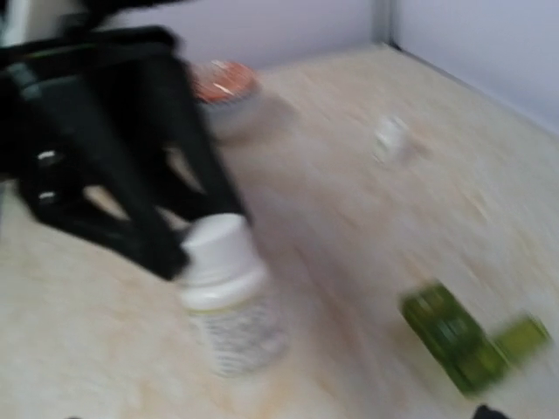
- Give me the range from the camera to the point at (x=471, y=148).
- Looks like 0.531 m.
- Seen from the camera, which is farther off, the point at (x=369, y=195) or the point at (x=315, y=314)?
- I'd go with the point at (x=369, y=195).
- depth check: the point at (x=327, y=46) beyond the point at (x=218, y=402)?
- yes
